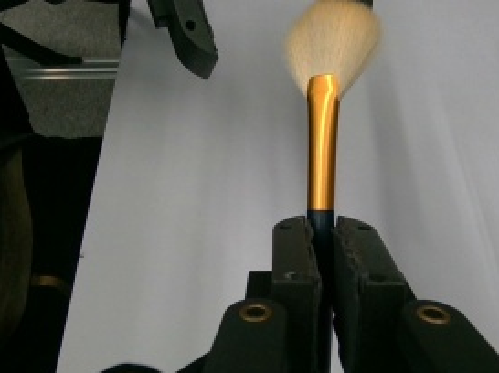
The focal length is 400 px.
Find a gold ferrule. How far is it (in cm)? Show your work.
Location: (322, 85)
Opposite edges: (323, 75), (323, 209)
Apparent span = 209 - 75 = 134 px
True span ~ 2.9 cm
Distance from the camera = focal length * true span / apparent span = 400 * 2.9 / 134 = 8.7 cm
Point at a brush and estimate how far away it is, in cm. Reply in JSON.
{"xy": [333, 37], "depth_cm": 8.6}
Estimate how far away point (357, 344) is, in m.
0.072
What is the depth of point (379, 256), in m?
0.078
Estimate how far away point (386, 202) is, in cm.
26.3
